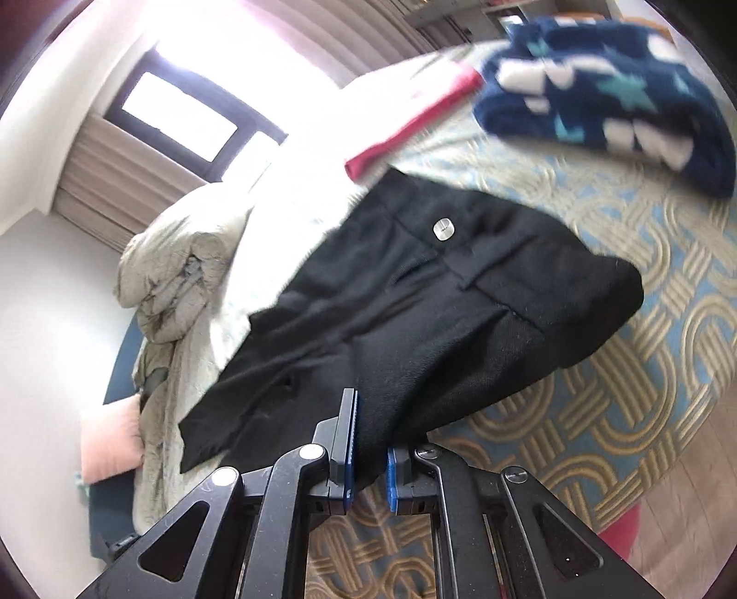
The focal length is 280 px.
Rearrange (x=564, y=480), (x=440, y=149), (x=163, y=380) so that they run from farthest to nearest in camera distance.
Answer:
1. (x=163, y=380)
2. (x=440, y=149)
3. (x=564, y=480)

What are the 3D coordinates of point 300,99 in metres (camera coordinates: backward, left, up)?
(-1.700, 0.557, 1.806)

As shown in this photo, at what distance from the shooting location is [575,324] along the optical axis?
0.403 feet

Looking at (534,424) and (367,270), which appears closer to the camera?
(534,424)

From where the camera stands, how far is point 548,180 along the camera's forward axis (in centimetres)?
18.1

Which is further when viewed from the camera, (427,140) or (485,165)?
(427,140)

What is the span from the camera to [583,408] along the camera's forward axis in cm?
11.9

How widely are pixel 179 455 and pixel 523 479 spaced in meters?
0.823

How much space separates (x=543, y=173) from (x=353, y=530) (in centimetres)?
33.5

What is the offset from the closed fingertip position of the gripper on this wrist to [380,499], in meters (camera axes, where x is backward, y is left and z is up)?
(-0.050, -0.006, -0.090)

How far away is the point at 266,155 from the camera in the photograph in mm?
1929

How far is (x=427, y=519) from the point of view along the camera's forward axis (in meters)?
0.154

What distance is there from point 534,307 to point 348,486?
0.132 meters

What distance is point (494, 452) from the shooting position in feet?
0.480

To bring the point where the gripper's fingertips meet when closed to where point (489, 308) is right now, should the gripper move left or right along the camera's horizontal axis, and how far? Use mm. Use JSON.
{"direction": "right", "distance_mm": 69}

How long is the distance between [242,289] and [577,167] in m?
0.656

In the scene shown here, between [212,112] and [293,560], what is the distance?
102.88 inches

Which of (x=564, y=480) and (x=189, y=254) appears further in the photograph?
(x=189, y=254)

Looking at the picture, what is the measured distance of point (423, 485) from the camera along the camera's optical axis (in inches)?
2.76

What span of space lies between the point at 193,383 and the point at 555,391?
80.2 centimetres

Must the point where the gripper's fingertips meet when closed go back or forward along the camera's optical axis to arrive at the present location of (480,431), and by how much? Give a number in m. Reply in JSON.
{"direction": "forward", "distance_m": 0.029}

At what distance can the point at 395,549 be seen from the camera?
15.5cm

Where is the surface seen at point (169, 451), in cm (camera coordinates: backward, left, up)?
(-67.2, 63.6, -40.0)

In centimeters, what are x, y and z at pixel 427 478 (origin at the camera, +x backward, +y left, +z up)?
(-7.4, -1.7, -4.5)

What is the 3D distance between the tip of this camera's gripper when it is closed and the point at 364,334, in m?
0.118

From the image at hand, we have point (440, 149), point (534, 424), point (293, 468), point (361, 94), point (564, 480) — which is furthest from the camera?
point (361, 94)

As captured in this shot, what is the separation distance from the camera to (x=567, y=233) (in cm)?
14.1
